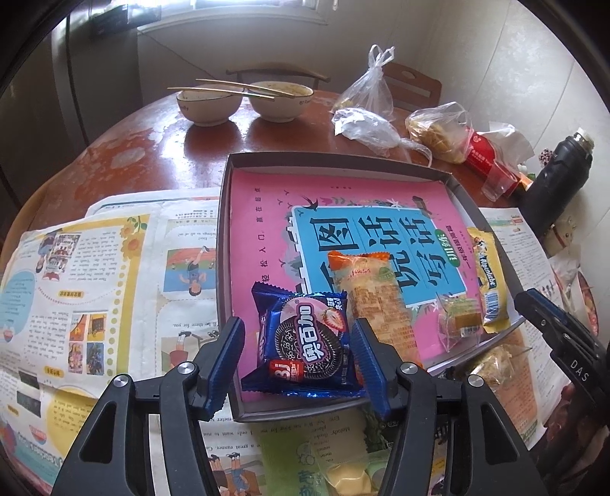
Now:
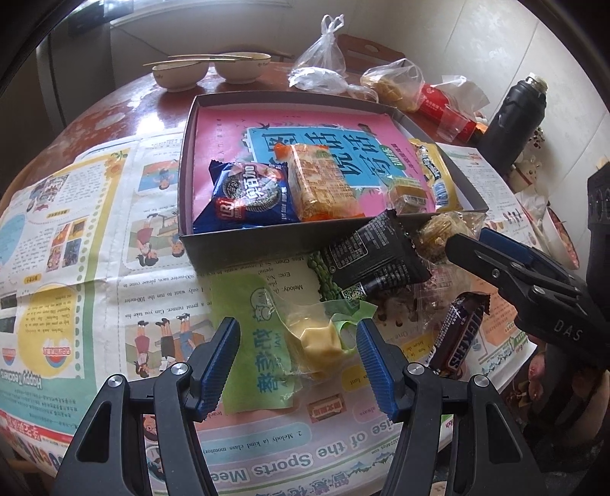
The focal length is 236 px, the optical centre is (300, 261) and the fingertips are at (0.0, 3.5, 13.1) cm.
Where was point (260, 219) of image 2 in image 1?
[318, 384]
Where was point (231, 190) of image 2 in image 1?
[286, 346]
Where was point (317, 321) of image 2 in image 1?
[354, 467]
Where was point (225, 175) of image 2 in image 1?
[277, 320]
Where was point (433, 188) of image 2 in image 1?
[485, 297]
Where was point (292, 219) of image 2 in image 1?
[352, 385]
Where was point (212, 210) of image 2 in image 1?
[265, 371]
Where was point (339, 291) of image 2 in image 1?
[384, 442]
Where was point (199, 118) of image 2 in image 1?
[234, 188]
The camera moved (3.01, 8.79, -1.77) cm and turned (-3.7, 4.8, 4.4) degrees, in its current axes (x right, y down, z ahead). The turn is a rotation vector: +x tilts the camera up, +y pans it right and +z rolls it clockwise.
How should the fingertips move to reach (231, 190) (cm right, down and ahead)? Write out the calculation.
Same point in image 1: (286, 346)
Lens distortion: small
Without the rotation = (286, 346) rotated by (3.7, -4.8, -4.4) degrees = (272, 331)
Parallax in y = 331 - 190 = 141 px
Pixels from centre = 331 - 261 = 70 px
Depth = (focal length * move down - pixels from centre * move ahead) / parallax = (236 * 8.79 - 70 * (-1.77)) / 141 = (2074.44 - (-123.9)) / 141 = 2198.34 / 141 = 15.6 cm
Right of the camera ≈ -4.8 cm
Down from the camera ≈ -5.0 cm
From the fingertips = (right, down, depth) - fingertips = (-4.8, -5.0, 15.6) - (0.0, 3.5, 13.1) = (-4.8, -8.5, 2.5) cm
If I closed now, would that point be between the fingertips? no
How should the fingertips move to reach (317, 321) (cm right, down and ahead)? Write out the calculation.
Same point in image 1: (354, 467)
Lens distortion: too large to triangulate
Estimated depth ≈ 13.2 cm
Right of the camera ≈ 1.0 cm
Down from the camera ≈ 3.5 cm
From the fingertips = (right, down, depth) - fingertips = (1.0, 3.5, 13.2) - (0.0, 3.5, 13.1) = (1.0, 0.0, 0.1) cm
If I closed now, would that point be between the fingertips? yes
